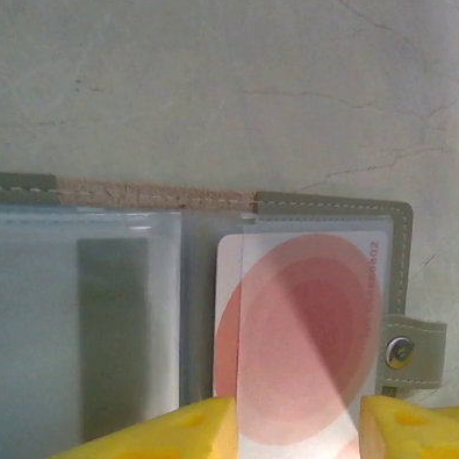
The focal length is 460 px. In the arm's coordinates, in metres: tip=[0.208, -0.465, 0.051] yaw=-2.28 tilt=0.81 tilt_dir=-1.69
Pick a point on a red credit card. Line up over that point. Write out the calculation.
Red credit card: pixel (301, 316)
Spot straight below the gripper: (250, 398)
Offset right in the image ≈ 0.016 m
Offset up in the image ≈ 0.017 m
Image right, in the arm's axes = (cos(yaw), sin(yaw)) = (cos(-2.28), sin(-2.28)) = (-0.651, -0.759)
Image up, in the arm's axes = (-sin(yaw), cos(yaw)) = (0.759, -0.651)
Move = offset right × image right + offset up × image up = 0.016 × (-0.651, -0.759) + 0.017 × (0.759, -0.651) = (0.002, -0.023) m
Goal = tip + move = (0.208, -0.465) + (0.002, -0.023) = (0.210, -0.488) m
Length of the move = √(0.002² + (-0.023)²) = 0.023 m
Lined up before the move (within 0.02 m)? 0.023 ≥ 0.02, so no
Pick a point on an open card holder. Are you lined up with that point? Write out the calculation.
Open card holder: pixel (336, 209)
Spot straight below the gripper: (250, 398)
Offset right in the image ≈ 0.038 m
Offset up in the image ≈ 0.045 m
Image right, in the arm's axes = (cos(yaw), sin(yaw)) = (cos(-2.28), sin(-2.28)) = (-0.651, -0.759)
Image up, in the arm's axes = (-sin(yaw), cos(yaw)) = (0.759, -0.651)
Move = offset right × image right + offset up × image up = 0.038 × (-0.651, -0.759) + 0.045 × (0.759, -0.651) = (0.009, -0.058) m
Goal = tip + move = (0.208, -0.465) + (0.009, -0.058) = (0.217, -0.523) m
Length of the move = √(0.009² + (-0.058)²) = 0.059 m
Lined up (within 0.02 m)? 0.059 ≥ 0.02, so no
